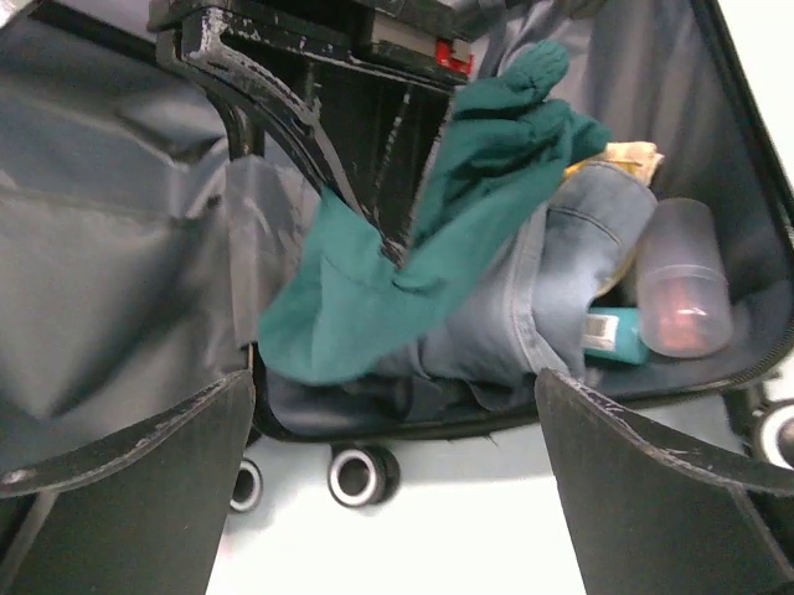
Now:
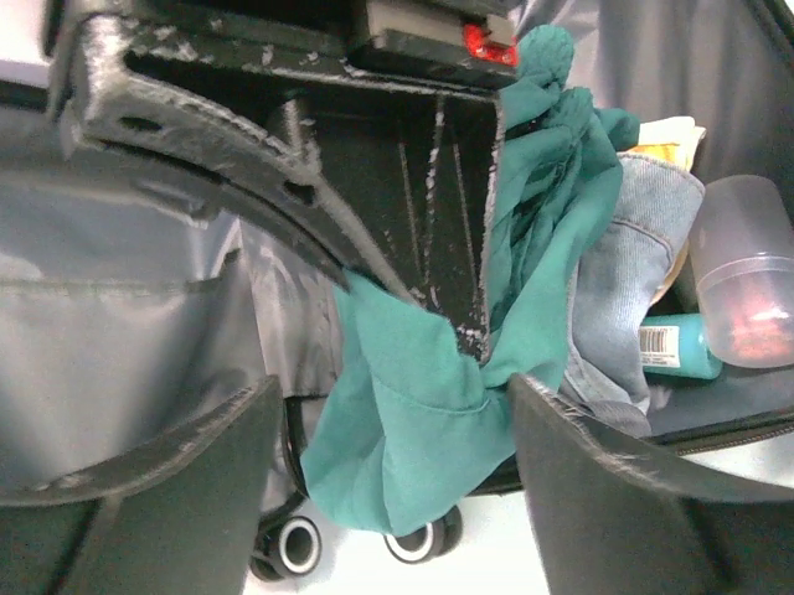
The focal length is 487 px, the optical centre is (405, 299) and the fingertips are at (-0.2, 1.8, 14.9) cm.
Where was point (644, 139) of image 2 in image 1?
[611, 155]
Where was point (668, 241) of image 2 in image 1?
[620, 239]
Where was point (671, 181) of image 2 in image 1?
[631, 191]
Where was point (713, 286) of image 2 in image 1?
[650, 285]
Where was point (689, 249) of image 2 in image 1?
[635, 252]
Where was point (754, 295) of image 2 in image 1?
[681, 295]
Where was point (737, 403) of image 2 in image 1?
[654, 383]
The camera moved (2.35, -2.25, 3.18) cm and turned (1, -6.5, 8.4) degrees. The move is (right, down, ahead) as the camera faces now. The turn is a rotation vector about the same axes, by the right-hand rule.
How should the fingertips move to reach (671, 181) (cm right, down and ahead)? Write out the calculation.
In image 1: (631, 191)
Lens distortion: small
Corrected for the turn = (631, 191) rotated by (-1, 6.5, -8.4) degrees = (682, 156)
Parallax in y = 156 - 181 = -25 px
Pixels from centre = 156 - 299 = -143 px
Depth = (focal length * move down - pixels from centre * move ahead) / parallax = (487 * (-2.25) - (-143) * 3.18) / (-25) = (-1095.75 - (-454.74)) / (-25) = -641.01 / (-25) = 25.6 cm
Right of the camera = (x - centre x) * depth / focal length = (671 - 405) * 25.6 / 487 = 14.0 cm
Down from the camera = (y - centre y) * depth / focal length = (181 - 299) * 25.6 / 487 = -6.2 cm
Offset = (right, down, depth) - fingertips = (14.0, -6.2, 25.6) - (-0.2, 1.8, 14.9) = (14.2, -8.0, 10.7) cm
If I closed now, would that point be between the fingertips? no
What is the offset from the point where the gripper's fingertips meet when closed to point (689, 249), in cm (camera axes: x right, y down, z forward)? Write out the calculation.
In image 1: (635, 252)
Lens distortion: small
Corrected for the turn = (635, 252) rotated by (-1, 6.5, -8.4) degrees = (696, 219)
Parallax in y = 219 - 249 = -30 px
Pixels from centre = 219 - 299 = -80 px
Depth = (focal length * move down - pixels from centre * move ahead) / parallax = (487 * (-2.25) - (-80) * 3.18) / (-30) = (-1095.75 - (-254.4)) / (-30) = -841.35 / (-30) = 28.0 cm
Right of the camera: about 16.5 cm
Down from the camera: about -2.9 cm
Offset = (right, down, depth) - fingertips = (16.5, -2.9, 28.0) - (-0.2, 1.8, 14.9) = (16.7, -4.7, 13.1) cm
If I closed now, would that point be between the fingertips? no
